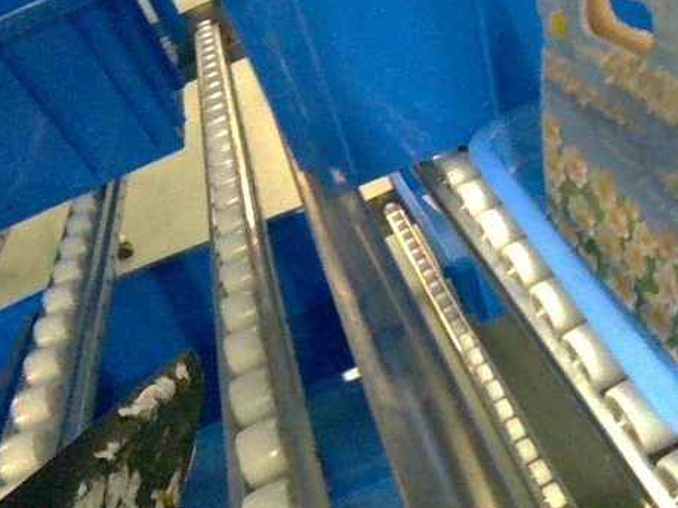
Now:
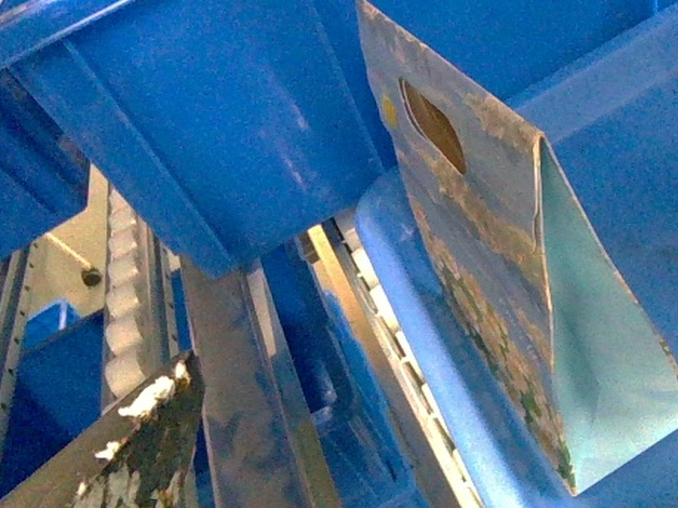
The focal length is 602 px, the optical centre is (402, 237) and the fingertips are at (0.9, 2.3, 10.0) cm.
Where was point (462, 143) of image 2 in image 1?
[656, 21]
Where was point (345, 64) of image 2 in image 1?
[486, 14]
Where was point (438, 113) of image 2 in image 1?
[629, 6]
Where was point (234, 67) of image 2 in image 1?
out of view
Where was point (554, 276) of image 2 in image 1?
out of view
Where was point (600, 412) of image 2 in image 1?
out of view
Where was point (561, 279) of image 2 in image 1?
out of view
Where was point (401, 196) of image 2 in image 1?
[513, 137]
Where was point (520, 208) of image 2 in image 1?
out of view
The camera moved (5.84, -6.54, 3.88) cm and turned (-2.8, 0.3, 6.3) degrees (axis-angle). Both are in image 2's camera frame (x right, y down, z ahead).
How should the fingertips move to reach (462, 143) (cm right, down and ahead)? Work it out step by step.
Match in image 1: (656, 21)
Lens distortion: small
With the camera's turn undone = (656, 21) rotated by (2.8, -0.3, -6.3) degrees = (630, -39)
Shift in y = -39 - 143 = -182 px
Pixels from centre = -39 - 237 = -276 px
Depth = (focal length * move down - pixels from centre * move ahead) / shift = (602 * (-6.54) - (-276) * 3.88) / (-182) = (-3937.08 - (-1070.88)) / (-182) = -2866.2 / (-182) = 15.7 cm
Right of the camera = (x - centre x) * depth / focal length = (462 - 402) * 15.7 / 602 = 1.6 cm
Down from the camera = (y - centre y) * depth / focal length = (143 - 237) * 15.7 / 602 = -2.5 cm
Offset = (right, down, depth) - fingertips = (1.6, -2.5, 15.7) - (0.9, 2.3, 10.0) = (0.7, -4.8, 5.7) cm
If I closed now, would that point be between the fingertips? no
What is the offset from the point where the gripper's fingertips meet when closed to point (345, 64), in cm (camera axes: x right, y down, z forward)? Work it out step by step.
Match in image 1: (486, 14)
Lens distortion: small
With the camera's turn undone = (486, 14) rotated by (2.8, -0.3, -6.3) degrees = (457, -28)
Shift in x = 457 - 345 = 112 px
Pixels from centre = 457 - 402 = 55 px
Depth = (focal length * move right - pixels from centre * move ahead) / shift = (602 * 5.84 - 55 * 3.88) / 112 = (3515.68 - 213.4) / 112 = 3302.28 / 112 = 29.5 cm
Right of the camera = (x - centre x) * depth / focal length = (345 - 402) * 29.5 / 602 = -2.8 cm
Down from the camera = (y - centre y) * depth / focal length = (64 - 237) * 29.5 / 602 = -8.5 cm
Offset = (right, down, depth) - fingertips = (-2.8, -8.5, 29.5) - (0.9, 2.3, 10.0) = (-3.7, -10.8, 19.5) cm
If I closed now, would that point be between the fingertips? no
